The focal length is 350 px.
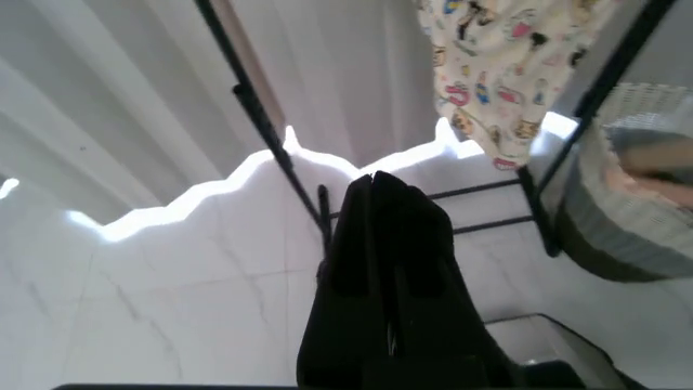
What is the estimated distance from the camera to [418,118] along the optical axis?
1355 mm

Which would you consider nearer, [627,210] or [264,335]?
[627,210]

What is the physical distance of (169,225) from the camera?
137.1 centimetres

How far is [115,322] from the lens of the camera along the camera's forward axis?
121.8cm

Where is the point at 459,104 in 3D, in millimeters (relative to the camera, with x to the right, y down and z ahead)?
(232, -186, 694)

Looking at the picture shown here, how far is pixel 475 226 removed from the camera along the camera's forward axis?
3.966ft

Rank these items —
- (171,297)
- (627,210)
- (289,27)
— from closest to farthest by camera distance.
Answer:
1. (627,210)
2. (289,27)
3. (171,297)

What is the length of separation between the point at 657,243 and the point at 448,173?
2.113 feet

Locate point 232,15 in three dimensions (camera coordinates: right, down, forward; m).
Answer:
(-0.292, -0.487, 0.932)

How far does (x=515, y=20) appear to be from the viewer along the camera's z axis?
1.559 ft

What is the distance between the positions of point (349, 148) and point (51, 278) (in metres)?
1.237

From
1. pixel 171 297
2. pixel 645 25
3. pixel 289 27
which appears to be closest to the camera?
pixel 645 25

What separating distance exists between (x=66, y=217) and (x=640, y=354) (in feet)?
6.699

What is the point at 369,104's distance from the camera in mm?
1275

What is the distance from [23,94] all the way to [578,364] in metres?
1.602

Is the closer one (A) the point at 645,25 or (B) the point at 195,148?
(A) the point at 645,25

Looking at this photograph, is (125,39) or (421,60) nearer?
(125,39)

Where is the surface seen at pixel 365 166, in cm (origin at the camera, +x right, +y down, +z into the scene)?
(8.9, -12.4, 135.9)

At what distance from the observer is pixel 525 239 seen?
116.7 centimetres

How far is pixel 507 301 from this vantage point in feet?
3.578

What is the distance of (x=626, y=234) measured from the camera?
0.822 metres

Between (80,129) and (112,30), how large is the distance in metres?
0.425

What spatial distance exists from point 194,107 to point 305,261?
2.127 ft
